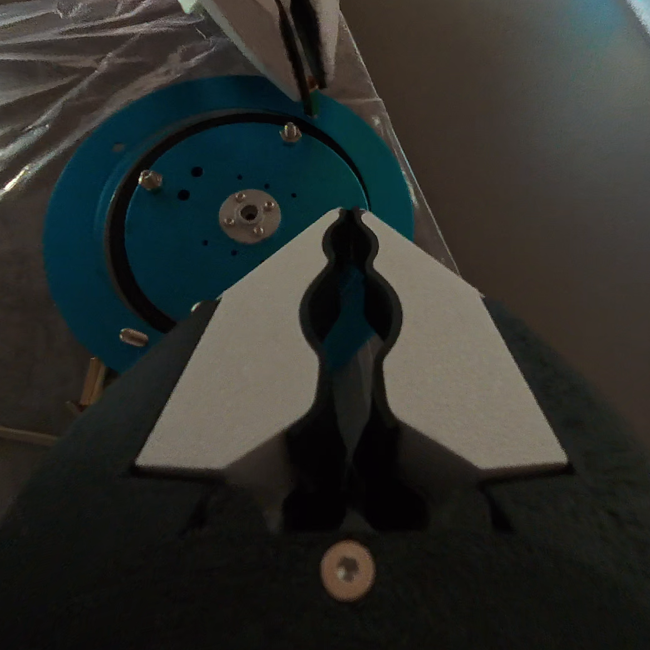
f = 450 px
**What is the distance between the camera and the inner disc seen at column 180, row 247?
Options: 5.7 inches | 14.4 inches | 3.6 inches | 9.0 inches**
5.7 inches

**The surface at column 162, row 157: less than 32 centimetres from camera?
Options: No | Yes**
Yes

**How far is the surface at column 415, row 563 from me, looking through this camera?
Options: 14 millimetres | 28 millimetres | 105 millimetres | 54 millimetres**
54 millimetres

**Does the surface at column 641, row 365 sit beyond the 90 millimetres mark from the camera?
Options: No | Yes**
Yes

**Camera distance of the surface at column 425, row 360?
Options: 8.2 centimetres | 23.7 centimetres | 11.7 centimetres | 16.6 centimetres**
8.2 centimetres

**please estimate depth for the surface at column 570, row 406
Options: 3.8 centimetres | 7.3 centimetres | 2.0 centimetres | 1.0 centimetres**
7.3 centimetres

